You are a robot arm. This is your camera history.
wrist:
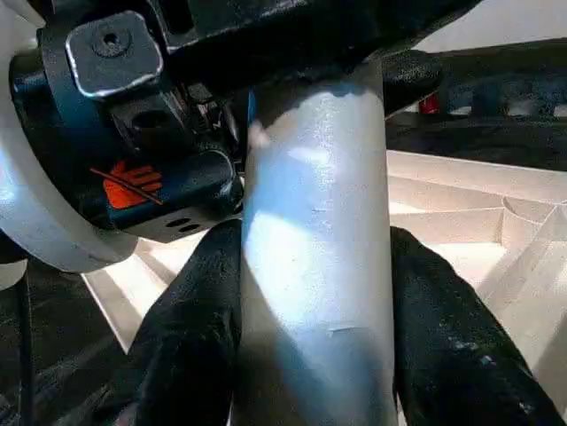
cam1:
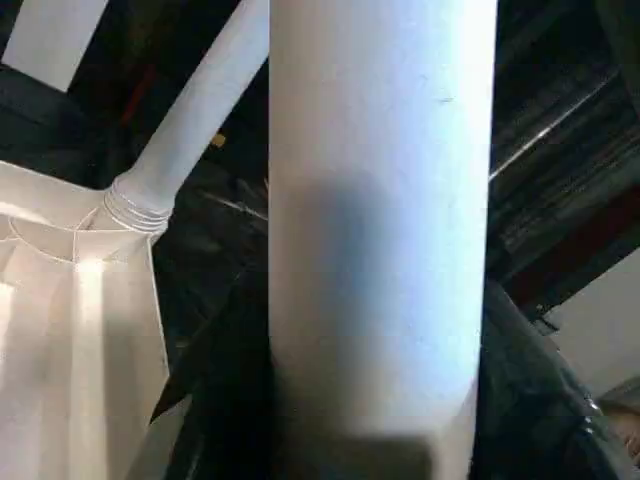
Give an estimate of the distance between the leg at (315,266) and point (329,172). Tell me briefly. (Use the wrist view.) Estimated: 23 millimetres.
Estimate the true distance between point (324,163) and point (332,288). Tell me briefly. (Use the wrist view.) Around 30 millimetres.
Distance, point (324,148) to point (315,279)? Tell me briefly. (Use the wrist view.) Just about 32 millimetres.
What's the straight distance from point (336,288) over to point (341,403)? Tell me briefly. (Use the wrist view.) Approximately 24 millimetres.
